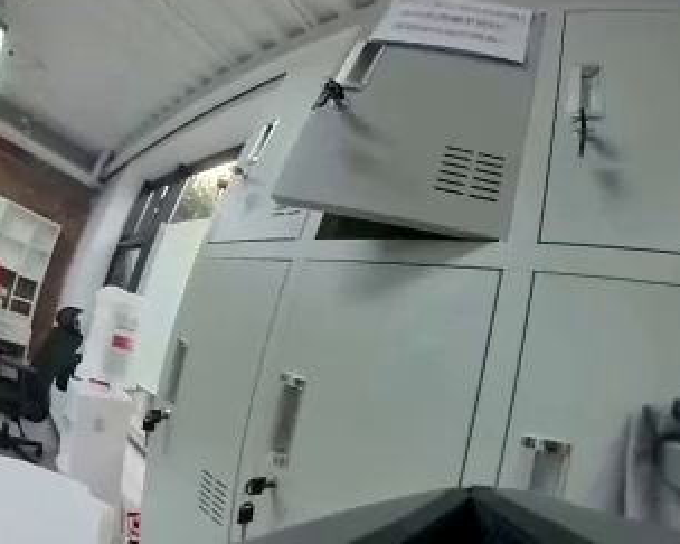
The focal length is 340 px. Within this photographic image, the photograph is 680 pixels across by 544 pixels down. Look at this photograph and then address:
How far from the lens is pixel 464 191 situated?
1.100ft

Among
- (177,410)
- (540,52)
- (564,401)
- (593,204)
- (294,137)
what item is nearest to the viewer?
(564,401)

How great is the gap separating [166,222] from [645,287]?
359.8 centimetres

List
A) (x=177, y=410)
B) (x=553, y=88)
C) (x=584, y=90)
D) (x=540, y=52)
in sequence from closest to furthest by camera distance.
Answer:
(x=584, y=90) → (x=553, y=88) → (x=540, y=52) → (x=177, y=410)

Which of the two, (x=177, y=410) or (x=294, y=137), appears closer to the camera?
(x=177, y=410)

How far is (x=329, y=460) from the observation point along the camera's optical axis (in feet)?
1.091

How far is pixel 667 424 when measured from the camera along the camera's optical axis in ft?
0.369

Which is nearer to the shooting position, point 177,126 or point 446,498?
point 446,498

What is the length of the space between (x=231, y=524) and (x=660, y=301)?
559mm

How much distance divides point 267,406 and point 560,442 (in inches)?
13.40

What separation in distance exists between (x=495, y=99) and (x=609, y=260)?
0.818 ft

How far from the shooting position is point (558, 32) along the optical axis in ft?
1.252

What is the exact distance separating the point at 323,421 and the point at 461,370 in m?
0.167

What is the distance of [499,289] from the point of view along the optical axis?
28.8cm

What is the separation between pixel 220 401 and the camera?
0.482 metres

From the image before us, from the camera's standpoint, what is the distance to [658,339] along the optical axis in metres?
0.181

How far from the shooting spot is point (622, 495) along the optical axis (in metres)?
0.125

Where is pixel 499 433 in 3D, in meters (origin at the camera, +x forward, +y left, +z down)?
(0.236, -0.126, 0.135)

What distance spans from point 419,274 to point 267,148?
18.50 inches

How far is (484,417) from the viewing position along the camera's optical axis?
250mm

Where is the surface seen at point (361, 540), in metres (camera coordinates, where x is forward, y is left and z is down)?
(0.067, 0.000, 0.063)

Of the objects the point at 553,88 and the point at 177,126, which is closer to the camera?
the point at 553,88

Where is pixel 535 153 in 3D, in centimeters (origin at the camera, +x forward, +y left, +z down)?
(32.3, -20.3, -13.9)
